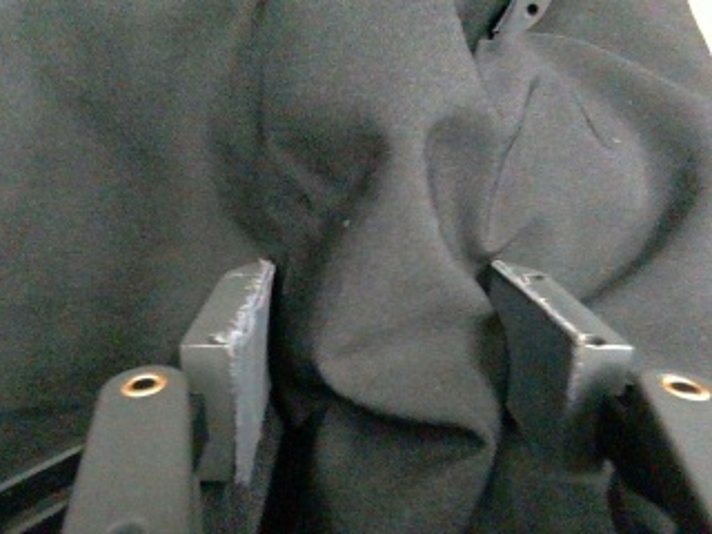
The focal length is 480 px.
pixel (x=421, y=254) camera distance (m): 0.090
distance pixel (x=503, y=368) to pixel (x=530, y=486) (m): 0.021
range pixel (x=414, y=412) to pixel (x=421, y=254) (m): 0.028
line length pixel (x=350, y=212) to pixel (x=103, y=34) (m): 0.064
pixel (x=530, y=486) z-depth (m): 0.088
